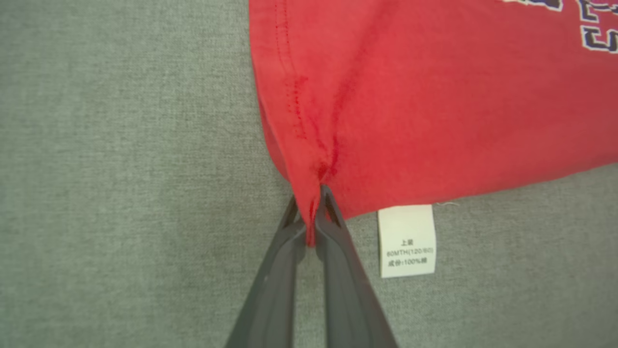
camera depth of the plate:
plate not found
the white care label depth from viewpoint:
100 mm
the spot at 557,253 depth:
110 mm
